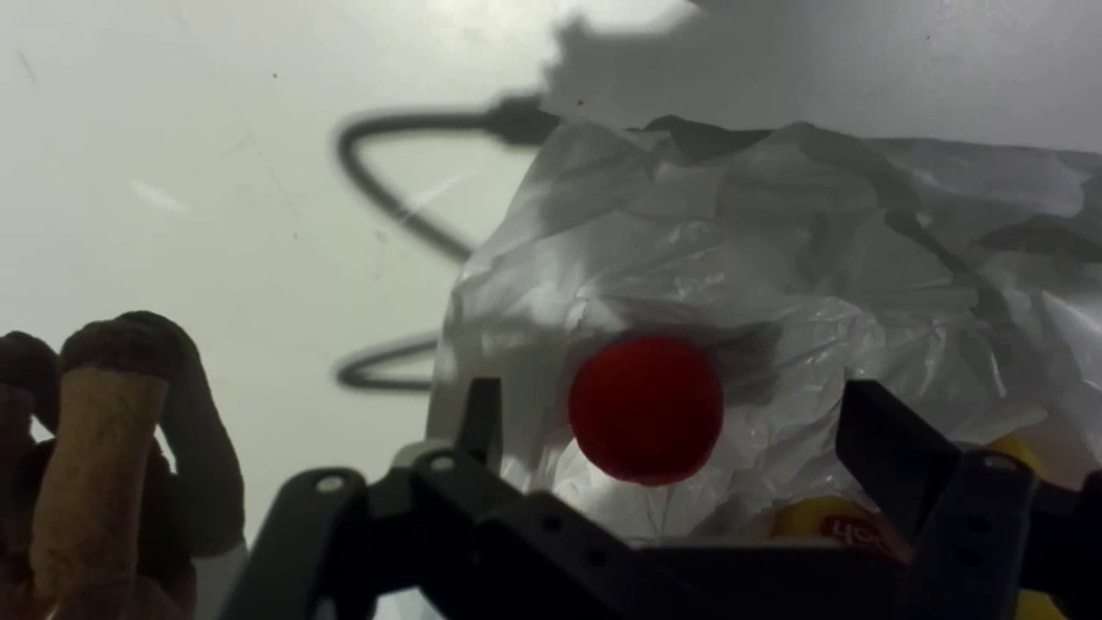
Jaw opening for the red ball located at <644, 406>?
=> Approx. 4.4 cm.
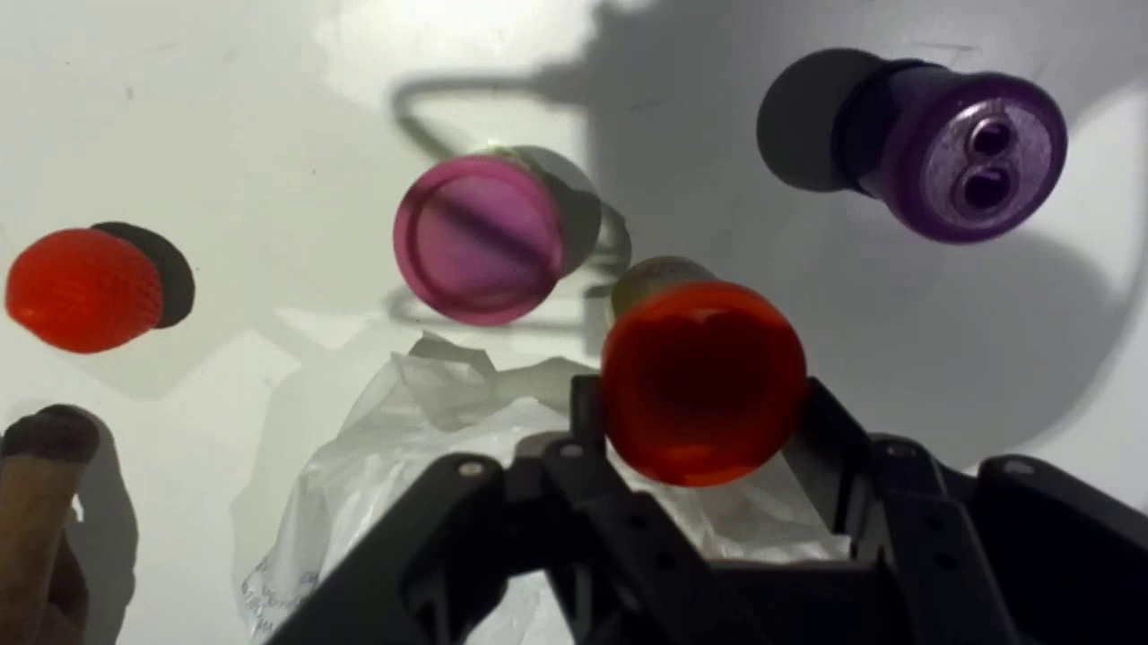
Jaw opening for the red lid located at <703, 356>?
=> Approx. 4.8 cm.
